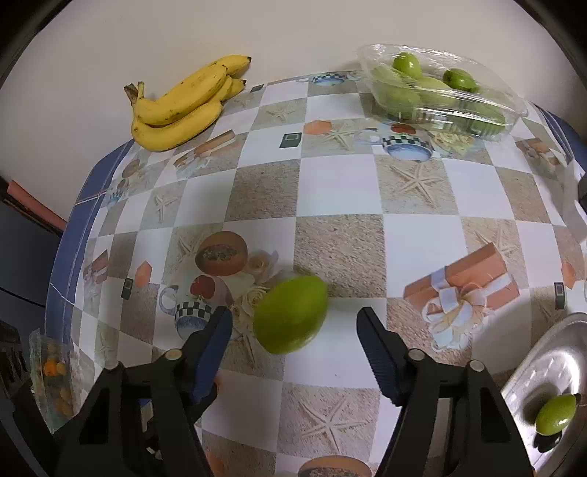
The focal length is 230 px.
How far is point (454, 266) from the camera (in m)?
0.130
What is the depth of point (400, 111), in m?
0.173
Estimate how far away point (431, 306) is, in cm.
12.7
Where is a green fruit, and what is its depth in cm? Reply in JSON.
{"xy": [290, 315], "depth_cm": 12.0}
